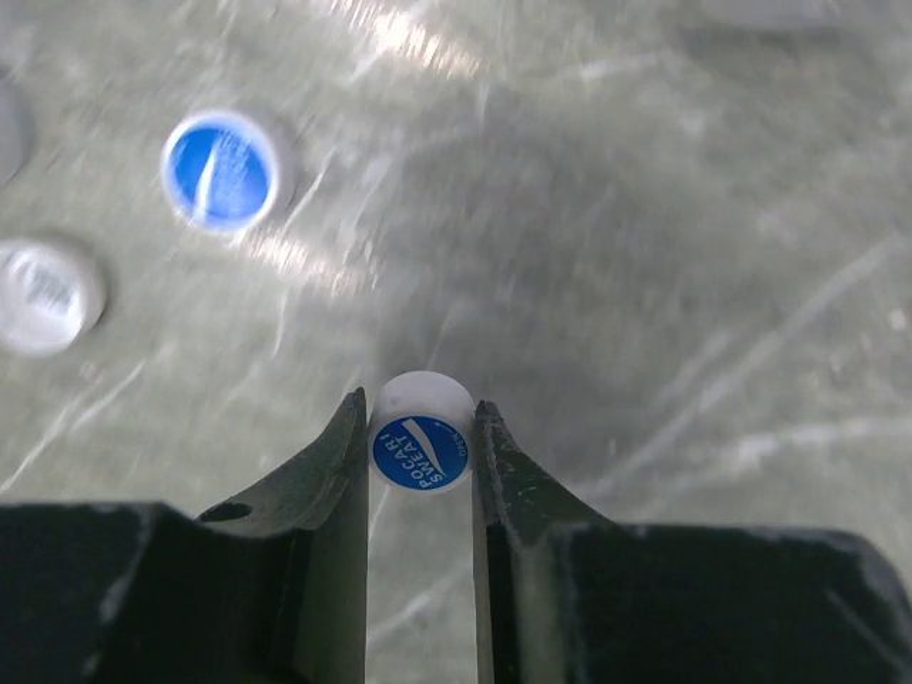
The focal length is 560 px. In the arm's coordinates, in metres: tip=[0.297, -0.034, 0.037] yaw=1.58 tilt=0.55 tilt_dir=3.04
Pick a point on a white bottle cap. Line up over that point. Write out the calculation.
White bottle cap: pixel (422, 445)
Where the gripper would land: (431, 411)
Offset right in the picture ~ -0.003 m
Offset up in the picture ~ -0.003 m
Picture right, in the arm's axes = (cos(yaw), sin(yaw)) = (cos(1.58), sin(1.58)) = (-0.009, 1.000)
Picture up, in the arm's axes = (-sin(yaw), cos(yaw)) = (-1.000, -0.009)
Move = offset right * picture right + offset up * picture up = -0.003 * (-0.009, 1.000) + (-0.003) * (-1.000, -0.009) = (0.003, -0.003) m
Goal = tip + move = (0.297, -0.034) + (0.003, -0.003) = (0.300, -0.037) m
Length of the move = sqrt(0.003**2 + (-0.003)**2) = 0.004 m
Lined up to begin with (within 0.02 m)? 0.004 < 0.02, so yes
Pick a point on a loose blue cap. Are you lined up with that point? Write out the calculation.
Loose blue cap: pixel (221, 171)
Where the gripper would land: (431, 411)
Offset right in the picture ~ -0.051 m
Offset up in the picture ~ 0.061 m
Picture right, in the arm's axes = (cos(yaw), sin(yaw)) = (cos(1.58), sin(1.58)) = (-0.009, 1.000)
Picture up, in the arm's axes = (-sin(yaw), cos(yaw)) = (-1.000, -0.009)
Move = offset right * picture right + offset up * picture up = -0.051 * (-0.009, 1.000) + 0.061 * (-1.000, -0.009) = (-0.061, -0.052) m
Goal = tip + move = (0.297, -0.034) + (-0.061, -0.052) = (0.236, -0.086) m
Length of the move = sqrt((-0.061)**2 + (-0.052)**2) = 0.080 m
Lined up (within 0.02 m)? 0.080 >= 0.02, so no
